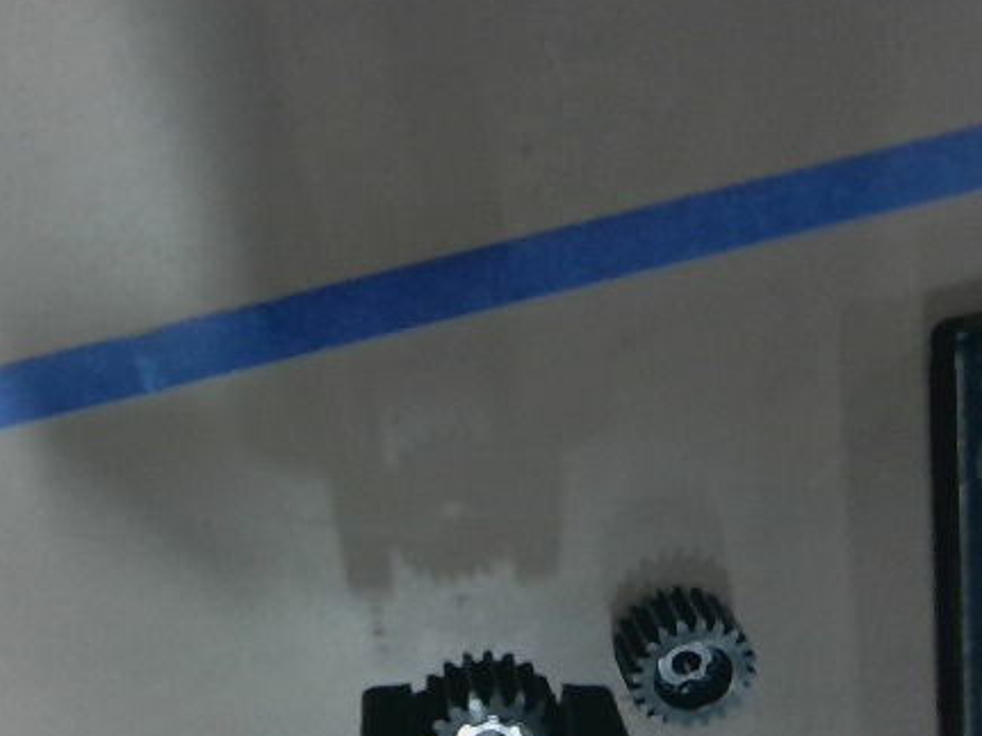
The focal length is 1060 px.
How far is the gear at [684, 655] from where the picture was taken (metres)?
Maybe 0.179 metres.
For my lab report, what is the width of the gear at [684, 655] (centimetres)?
It measures about 2.0 centimetres.
